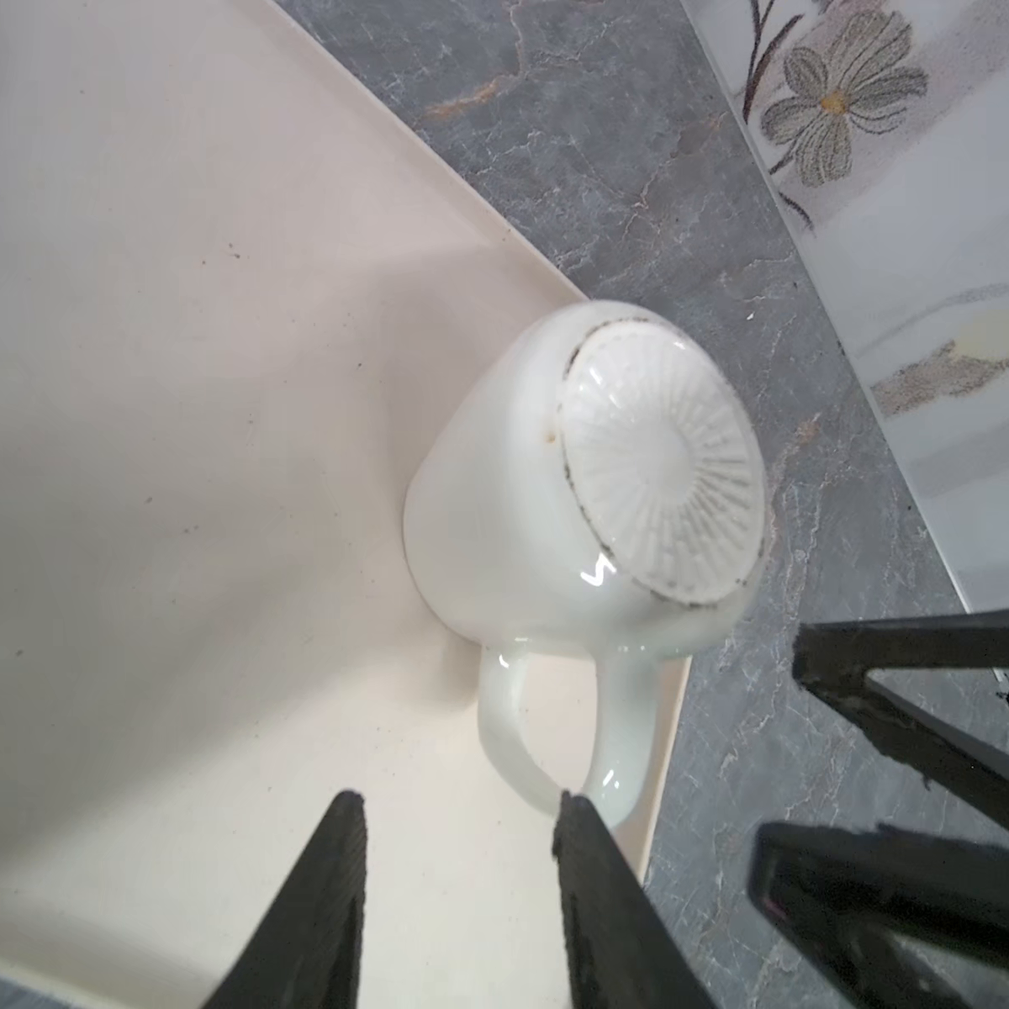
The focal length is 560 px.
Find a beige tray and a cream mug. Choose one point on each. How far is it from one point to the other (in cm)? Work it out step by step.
Beige tray: pixel (41, 636), depth ≈ 14.3 cm
Cream mug: pixel (585, 506), depth ≈ 11.6 cm
Offset in the image plane ≈ 13.5 cm
Depth offset = 14.3 − 11.6 = 2.7 cm
Straight-line distance = √(offset in the image plane² + depth offset²) = √(13.5² + 2.7²) = 13.8 cm
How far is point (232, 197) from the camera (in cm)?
19.7
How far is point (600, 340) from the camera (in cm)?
12.9
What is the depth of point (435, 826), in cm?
17.9
